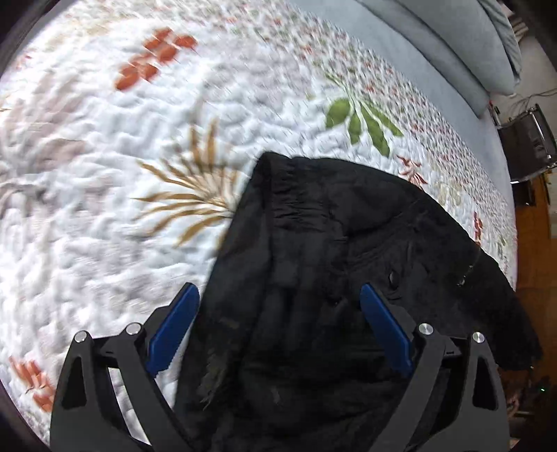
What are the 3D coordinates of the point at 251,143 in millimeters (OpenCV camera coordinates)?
(-20, -58, 138)

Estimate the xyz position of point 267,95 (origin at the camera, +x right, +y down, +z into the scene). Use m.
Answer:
(-0.011, -0.107, 0.147)

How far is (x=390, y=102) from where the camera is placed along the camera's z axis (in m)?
0.22

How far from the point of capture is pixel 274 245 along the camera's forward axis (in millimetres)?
128

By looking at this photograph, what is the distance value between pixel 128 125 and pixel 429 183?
32.6 centimetres

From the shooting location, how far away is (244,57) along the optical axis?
0.14m

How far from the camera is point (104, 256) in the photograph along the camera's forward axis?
92 mm

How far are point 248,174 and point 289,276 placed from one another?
7.0 cm

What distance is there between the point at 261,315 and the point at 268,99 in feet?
0.51

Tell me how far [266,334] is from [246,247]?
53 mm

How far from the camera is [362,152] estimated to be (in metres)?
0.18

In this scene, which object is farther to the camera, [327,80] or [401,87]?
[401,87]

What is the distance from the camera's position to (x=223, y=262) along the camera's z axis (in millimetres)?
118

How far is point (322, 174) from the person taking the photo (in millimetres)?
150

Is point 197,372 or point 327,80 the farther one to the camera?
point 327,80

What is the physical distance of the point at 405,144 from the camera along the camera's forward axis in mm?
215

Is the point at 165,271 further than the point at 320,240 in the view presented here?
No
